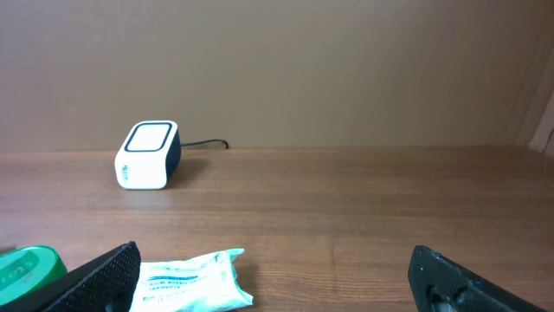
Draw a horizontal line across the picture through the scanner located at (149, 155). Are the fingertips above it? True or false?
False.
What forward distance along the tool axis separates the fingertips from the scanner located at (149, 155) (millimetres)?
356mm.
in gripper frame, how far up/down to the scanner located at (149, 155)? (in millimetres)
126mm down.
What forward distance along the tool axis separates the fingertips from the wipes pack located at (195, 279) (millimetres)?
130mm.
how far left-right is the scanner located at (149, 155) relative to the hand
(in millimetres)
214mm to the left.
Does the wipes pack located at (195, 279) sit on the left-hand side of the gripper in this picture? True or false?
True.
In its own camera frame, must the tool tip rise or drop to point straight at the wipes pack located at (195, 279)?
Down.
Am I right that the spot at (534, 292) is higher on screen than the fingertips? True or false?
False.
